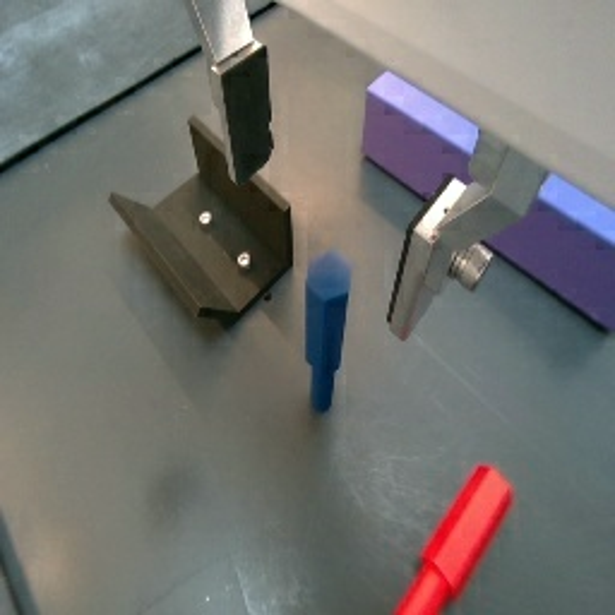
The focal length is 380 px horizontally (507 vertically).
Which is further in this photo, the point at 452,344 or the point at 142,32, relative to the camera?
the point at 142,32

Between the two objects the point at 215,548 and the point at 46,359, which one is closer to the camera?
the point at 215,548

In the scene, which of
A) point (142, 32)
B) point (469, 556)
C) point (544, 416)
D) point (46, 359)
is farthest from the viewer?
point (142, 32)

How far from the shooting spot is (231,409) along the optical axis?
252mm

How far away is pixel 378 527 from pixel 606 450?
151mm

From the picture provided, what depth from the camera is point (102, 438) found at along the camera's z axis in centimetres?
24.5

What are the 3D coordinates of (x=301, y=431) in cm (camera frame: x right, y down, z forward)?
(0.1, 6.1, 24.5)

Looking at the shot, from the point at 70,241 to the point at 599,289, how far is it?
0.414 m

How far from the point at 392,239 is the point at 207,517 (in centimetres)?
21.3

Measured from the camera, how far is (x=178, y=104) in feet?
1.342

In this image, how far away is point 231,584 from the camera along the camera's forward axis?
20.7cm

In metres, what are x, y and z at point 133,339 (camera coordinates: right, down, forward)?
(-0.125, 0.018, 0.278)

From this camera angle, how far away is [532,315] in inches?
11.01

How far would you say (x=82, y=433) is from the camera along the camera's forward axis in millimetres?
247

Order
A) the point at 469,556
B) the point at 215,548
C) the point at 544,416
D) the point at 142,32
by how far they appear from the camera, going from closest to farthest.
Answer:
1. the point at 469,556
2. the point at 215,548
3. the point at 544,416
4. the point at 142,32

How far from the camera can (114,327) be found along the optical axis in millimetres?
283

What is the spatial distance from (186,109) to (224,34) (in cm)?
29.2

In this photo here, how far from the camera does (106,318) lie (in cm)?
28.7

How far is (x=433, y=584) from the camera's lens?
0.190m

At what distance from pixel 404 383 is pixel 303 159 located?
0.634 feet

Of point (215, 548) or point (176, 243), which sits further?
point (176, 243)

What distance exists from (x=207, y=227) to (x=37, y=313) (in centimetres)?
14.1

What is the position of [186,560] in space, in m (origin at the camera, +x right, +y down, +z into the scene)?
(-0.065, 0.109, 0.212)
